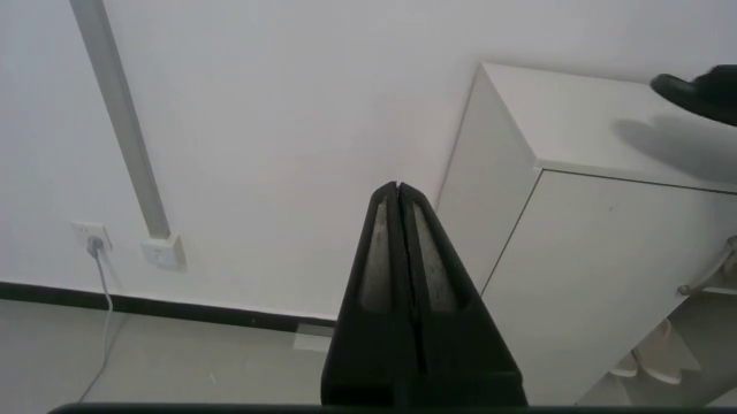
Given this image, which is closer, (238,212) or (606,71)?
(606,71)

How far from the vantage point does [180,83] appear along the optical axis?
1.824ft

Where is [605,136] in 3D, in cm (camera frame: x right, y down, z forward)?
(23.0, -7.2, 35.6)

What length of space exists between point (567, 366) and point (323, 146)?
1.600ft

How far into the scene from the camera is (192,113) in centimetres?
58.5

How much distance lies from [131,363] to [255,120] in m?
0.66

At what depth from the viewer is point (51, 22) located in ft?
1.67

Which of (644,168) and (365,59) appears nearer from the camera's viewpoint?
(644,168)

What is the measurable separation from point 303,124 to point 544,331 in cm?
44.5

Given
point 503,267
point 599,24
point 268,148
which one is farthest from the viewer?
point 268,148

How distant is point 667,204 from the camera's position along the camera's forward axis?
327 millimetres

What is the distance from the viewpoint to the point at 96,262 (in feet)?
2.73

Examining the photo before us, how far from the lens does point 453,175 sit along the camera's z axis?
57.9 cm

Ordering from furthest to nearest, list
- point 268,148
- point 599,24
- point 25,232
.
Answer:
1. point 25,232
2. point 268,148
3. point 599,24

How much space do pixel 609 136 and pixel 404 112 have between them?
0.935 ft

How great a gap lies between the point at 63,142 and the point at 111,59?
210 mm

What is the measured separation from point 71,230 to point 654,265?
38.65 inches

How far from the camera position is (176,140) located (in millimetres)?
618

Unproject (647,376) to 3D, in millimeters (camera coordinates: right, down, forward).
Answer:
(553, 324, 723)

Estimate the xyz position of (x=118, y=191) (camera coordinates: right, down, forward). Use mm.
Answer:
(-458, -37, 694)

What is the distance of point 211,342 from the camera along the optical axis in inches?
35.57

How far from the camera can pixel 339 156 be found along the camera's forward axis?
2.046 feet

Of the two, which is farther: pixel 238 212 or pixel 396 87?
pixel 238 212
